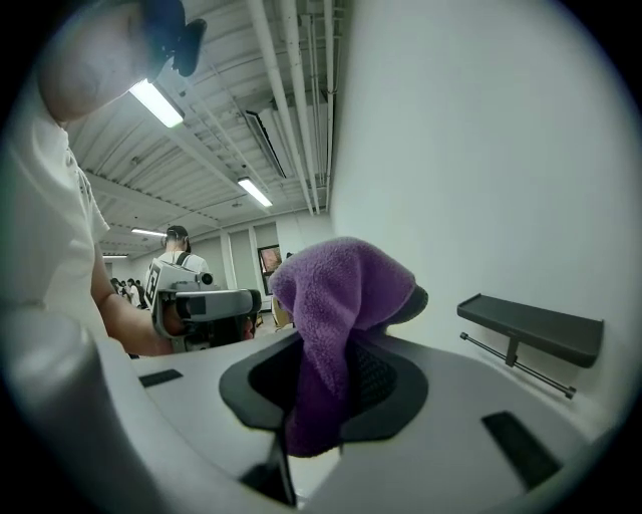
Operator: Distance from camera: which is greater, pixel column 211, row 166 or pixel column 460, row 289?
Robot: Pixel column 211, row 166
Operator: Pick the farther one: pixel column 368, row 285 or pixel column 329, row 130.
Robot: Pixel column 329, row 130
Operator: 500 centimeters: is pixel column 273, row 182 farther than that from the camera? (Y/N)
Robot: N
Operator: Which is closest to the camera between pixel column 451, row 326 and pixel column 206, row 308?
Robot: Pixel column 206, row 308
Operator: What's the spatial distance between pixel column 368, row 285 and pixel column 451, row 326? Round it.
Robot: 49 centimeters
